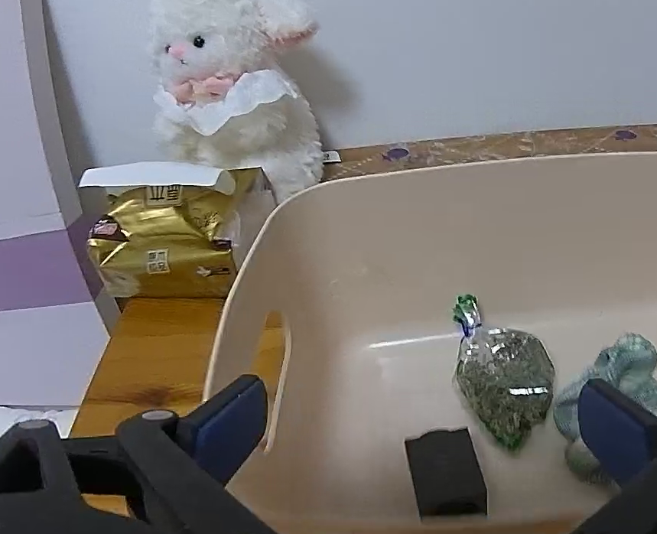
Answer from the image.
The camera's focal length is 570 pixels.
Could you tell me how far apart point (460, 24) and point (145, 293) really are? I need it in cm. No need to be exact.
39 cm.
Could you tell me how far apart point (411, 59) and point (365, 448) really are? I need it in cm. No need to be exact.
40 cm.
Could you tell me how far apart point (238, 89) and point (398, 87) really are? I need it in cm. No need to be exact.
19 cm.
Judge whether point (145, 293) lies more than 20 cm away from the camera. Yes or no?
Yes.
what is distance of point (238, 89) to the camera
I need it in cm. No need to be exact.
46 cm.
